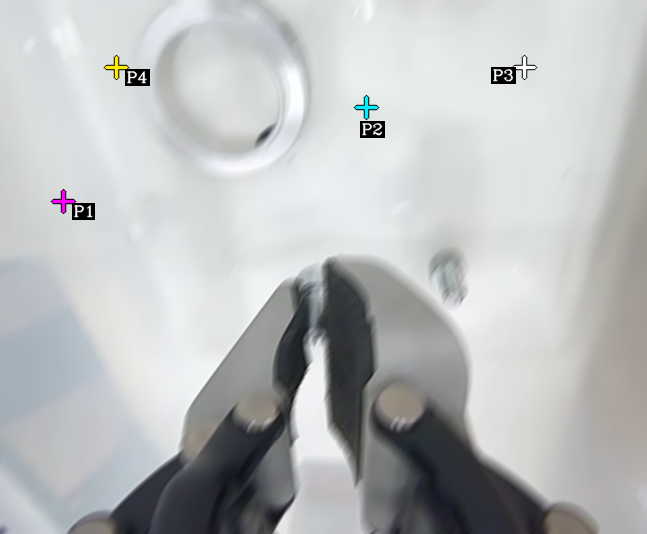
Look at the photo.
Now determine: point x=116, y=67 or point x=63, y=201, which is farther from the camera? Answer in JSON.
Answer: {"result": "point x=63, y=201"}
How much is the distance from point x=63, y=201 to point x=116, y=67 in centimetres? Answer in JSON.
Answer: {"result_cm": 5.7}
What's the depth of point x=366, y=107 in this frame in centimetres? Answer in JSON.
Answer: {"result_cm": 15.2}
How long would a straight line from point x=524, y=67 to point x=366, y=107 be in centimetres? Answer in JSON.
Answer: {"result_cm": 4.9}
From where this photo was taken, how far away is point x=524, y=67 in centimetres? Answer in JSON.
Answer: {"result_cm": 13.9}
